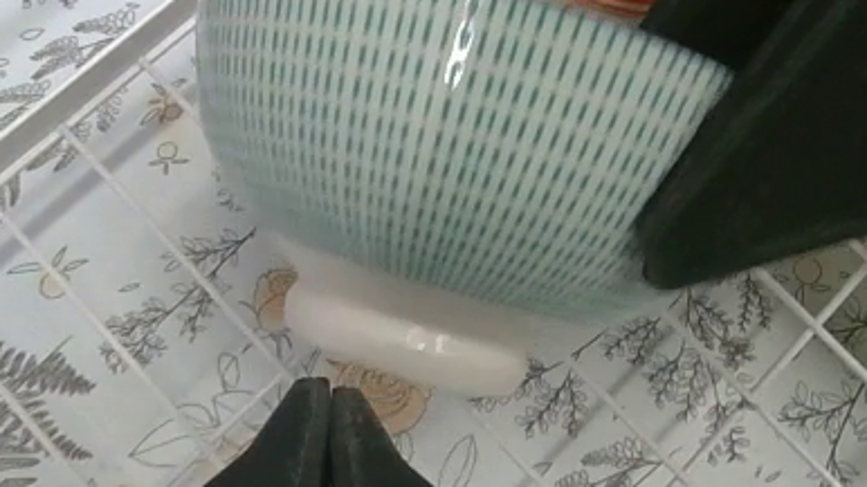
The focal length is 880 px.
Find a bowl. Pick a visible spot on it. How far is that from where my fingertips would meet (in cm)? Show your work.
Where the fingertips would meet: pixel (329, 404), depth ≈ 14.9 cm
Bowl: pixel (452, 144), depth ≈ 11.7 cm
Ahead = object depth - fingertip depth = 11.7 - 14.9 = -3.2 cm
Right of the fingertips ≈ 1.7 cm
Down from the fingertips ≈ -3.8 cm
Straight-line distance = sqrt(ahead^2 + right^2 + down^2) = sqrt((-3.2)^2 + 1.7^2 + (-3.8)^2) = 5.3 cm
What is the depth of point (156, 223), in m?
0.26
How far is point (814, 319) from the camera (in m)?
0.27
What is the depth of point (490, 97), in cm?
11.4
